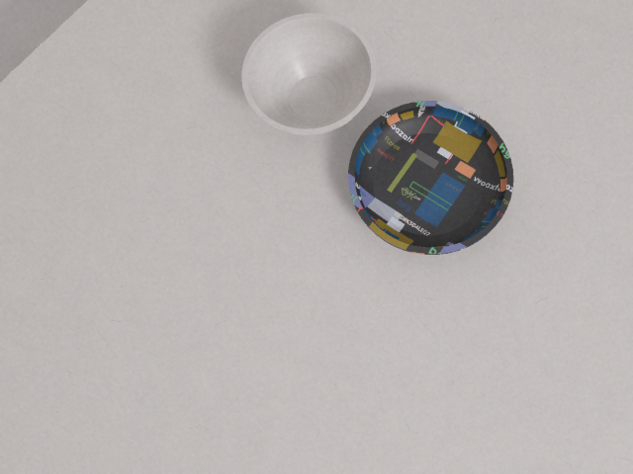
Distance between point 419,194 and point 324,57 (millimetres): 122
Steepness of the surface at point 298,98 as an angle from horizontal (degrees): 0
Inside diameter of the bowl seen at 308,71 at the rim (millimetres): 85
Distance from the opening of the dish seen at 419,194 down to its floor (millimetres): 17
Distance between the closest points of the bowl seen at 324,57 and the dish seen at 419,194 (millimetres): 13
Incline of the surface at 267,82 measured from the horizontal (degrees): 52
